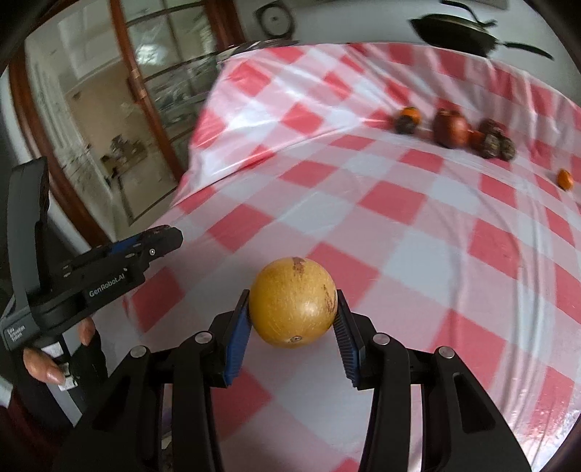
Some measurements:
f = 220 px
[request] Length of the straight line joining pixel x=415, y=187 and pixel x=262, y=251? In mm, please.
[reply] 172 millimetres or so.
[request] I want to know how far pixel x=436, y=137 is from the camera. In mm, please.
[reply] I'd estimate 266 millimetres.
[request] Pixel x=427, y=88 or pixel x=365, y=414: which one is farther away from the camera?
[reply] That's pixel x=427, y=88.
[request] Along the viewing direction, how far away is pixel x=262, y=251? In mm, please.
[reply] Somewhere near 192 millimetres.
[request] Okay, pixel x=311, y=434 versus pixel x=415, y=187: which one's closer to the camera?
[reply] Pretty sure it's pixel x=311, y=434.
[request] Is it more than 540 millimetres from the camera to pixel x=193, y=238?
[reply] no
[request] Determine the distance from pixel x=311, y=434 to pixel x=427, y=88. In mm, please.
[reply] Best guess: 531 millimetres.
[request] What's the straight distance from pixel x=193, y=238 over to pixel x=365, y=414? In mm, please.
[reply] It's about 223 millimetres.
